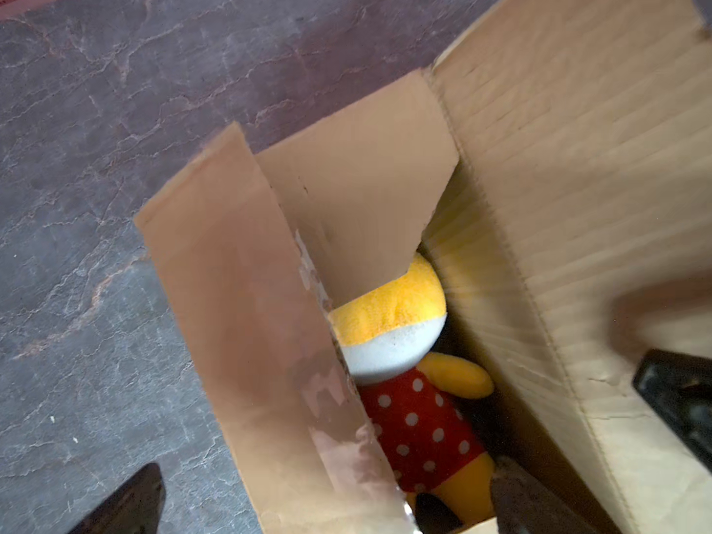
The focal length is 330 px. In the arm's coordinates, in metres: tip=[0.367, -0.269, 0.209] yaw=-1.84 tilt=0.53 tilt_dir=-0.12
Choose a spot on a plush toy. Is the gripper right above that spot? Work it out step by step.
Plush toy: pixel (388, 326)
Going straight down, the gripper lands at: (330, 450)
Offset right in the picture ~ 0.029 m
Offset up in the picture ~ 0.036 m
Picture right, in the arm's axes = (cos(yaw), sin(yaw)) = (cos(-1.84), sin(-1.84)) = (-0.266, -0.964)
Picture up, in the arm's axes = (-sin(yaw), cos(yaw)) = (0.964, -0.266)
Move = offset right * picture right + offset up * picture up = 0.029 * (-0.266, -0.964) + 0.036 * (0.964, -0.266) = (0.027, -0.038) m
Target = tip + move = (0.367, -0.269) + (0.027, -0.038) = (0.394, -0.307) m
Length of the move = sqrt(0.027**2 + (-0.038)**2) = 0.047 m
Lined up (within 0.02 m)? 0.047 >= 0.02, so no
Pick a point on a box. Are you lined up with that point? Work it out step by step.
Box: pixel (577, 161)
Going straight down, the gripper lands at: (330, 450)
Offset right in the picture ~ 0.082 m
Offset up in the picture ~ 0.090 m
Picture right, in the arm's axes = (cos(yaw), sin(yaw)) = (cos(-1.84), sin(-1.84)) = (-0.266, -0.964)
Picture up, in the arm's axes = (-sin(yaw), cos(yaw)) = (0.964, -0.266)
Move = offset right * picture right + offset up * picture up = 0.082 * (-0.266, -0.964) + 0.090 * (0.964, -0.266) = (0.065, -0.103) m
Target = tip + move = (0.367, -0.269) + (0.065, -0.103) = (0.432, -0.372) m
Length of the move = sqrt(0.065**2 + (-0.103)**2) = 0.122 m
Lined up (within 0.02 m)? 0.122 >= 0.02, so no
